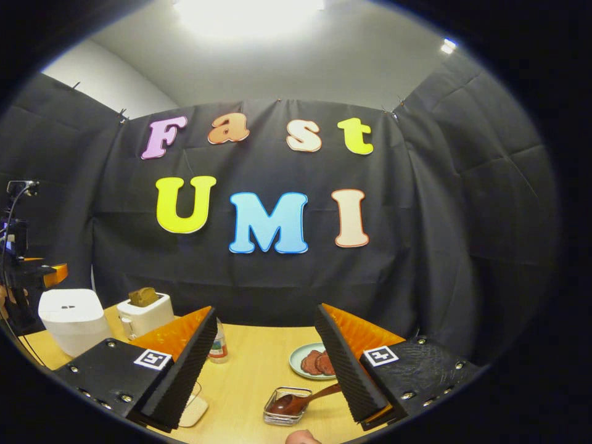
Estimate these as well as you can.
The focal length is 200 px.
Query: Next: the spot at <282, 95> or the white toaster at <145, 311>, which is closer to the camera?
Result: the white toaster at <145, 311>
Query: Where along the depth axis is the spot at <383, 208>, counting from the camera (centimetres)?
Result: 94.8cm
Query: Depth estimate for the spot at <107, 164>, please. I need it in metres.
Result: 0.830m
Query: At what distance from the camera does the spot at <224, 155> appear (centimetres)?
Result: 93.4cm
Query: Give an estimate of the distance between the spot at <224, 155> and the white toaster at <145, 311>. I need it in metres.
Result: 0.890m
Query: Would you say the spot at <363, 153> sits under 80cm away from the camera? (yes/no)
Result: no
